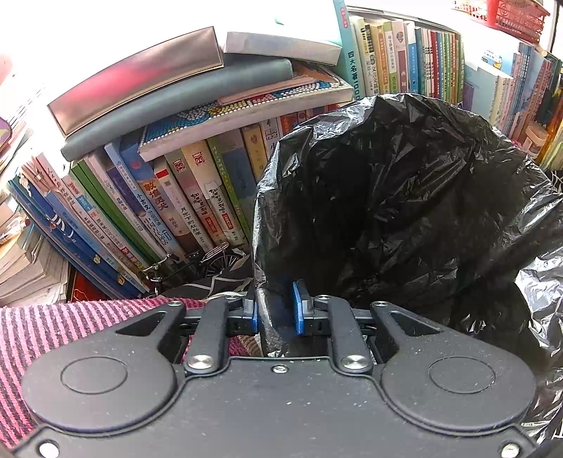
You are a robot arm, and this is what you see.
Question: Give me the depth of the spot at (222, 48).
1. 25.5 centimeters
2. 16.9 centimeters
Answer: 2. 16.9 centimeters

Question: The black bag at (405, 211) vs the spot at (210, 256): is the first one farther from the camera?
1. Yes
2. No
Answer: 2. No

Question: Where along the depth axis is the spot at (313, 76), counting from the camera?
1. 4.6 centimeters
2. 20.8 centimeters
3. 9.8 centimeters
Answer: 2. 20.8 centimeters

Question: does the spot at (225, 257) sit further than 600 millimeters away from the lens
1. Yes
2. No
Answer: 2. No

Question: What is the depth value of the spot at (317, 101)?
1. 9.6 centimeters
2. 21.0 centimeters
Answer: 2. 21.0 centimeters

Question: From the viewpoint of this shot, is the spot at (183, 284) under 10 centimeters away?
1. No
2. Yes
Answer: 1. No

